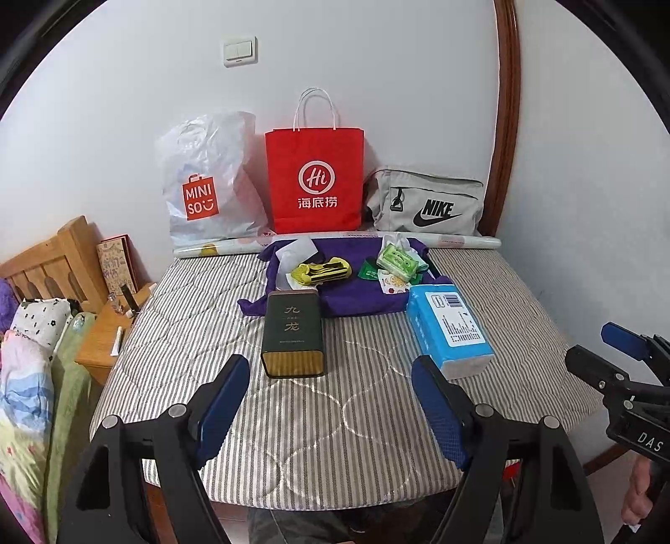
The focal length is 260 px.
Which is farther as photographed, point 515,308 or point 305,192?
point 305,192

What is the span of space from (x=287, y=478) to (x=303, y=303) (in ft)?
0.788

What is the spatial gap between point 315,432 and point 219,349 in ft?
0.661

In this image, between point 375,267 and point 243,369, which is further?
point 375,267

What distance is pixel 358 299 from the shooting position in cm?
42.3

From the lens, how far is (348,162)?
1.805 feet

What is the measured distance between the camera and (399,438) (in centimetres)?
27.4

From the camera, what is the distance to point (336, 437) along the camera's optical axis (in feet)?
0.909

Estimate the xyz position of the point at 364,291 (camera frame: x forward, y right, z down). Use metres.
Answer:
(0.483, 0.064, 0.001)

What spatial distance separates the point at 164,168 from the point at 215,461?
613 mm

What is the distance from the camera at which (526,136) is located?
0.510 m

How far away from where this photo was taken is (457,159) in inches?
26.32

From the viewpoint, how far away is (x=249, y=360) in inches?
14.33

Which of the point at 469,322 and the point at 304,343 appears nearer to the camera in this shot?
the point at 304,343

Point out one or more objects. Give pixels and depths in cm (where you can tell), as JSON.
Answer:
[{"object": "dark green tin", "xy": [292, 339], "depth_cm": 31.8}, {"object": "striped mattress", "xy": [377, 418], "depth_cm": 29.7}, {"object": "green tissue packet", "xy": [398, 260], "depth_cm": 48.6}, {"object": "red paper bag", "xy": [314, 179], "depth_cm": 56.9}, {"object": "white plastic bag", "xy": [209, 184], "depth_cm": 48.7}, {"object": "purple cloth", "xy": [359, 293]}]

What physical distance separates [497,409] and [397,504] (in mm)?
200

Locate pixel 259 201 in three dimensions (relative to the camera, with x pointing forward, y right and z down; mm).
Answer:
(601, -177, -223)

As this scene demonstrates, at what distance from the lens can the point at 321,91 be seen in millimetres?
522
